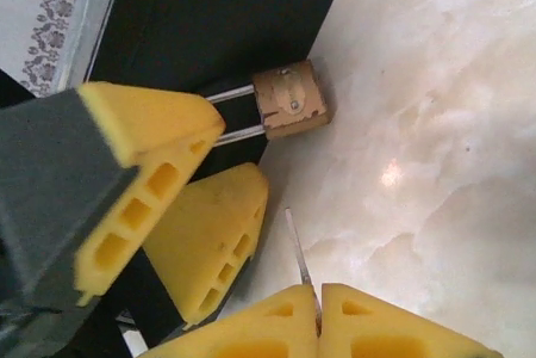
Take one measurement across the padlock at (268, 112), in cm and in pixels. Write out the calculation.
True size ~ 2.6 cm
Endpoints: (258, 74), (275, 138)
Size in the image = sqrt((275 - 258)**2 + (138 - 74)**2) = 66 px
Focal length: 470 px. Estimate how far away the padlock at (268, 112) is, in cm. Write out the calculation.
Depth = focal length * true size / size in the image = 470 * 2.6 / 66 = 18.5 cm
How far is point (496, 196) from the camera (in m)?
0.12
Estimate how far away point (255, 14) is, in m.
0.19
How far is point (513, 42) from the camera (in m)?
0.12
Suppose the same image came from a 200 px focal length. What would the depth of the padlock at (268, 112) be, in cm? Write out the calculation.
Depth = focal length * true size / size in the image = 200 * 2.6 / 66 = 7.9 cm
